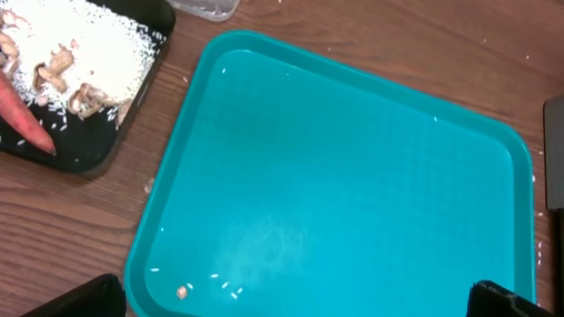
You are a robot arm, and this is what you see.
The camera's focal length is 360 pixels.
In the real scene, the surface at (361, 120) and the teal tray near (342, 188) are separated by 8.5 cm, point to point.
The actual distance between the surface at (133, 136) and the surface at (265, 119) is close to 12.8 cm.
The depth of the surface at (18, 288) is 28.3 cm.
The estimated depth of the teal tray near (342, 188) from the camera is 37.1 cm.
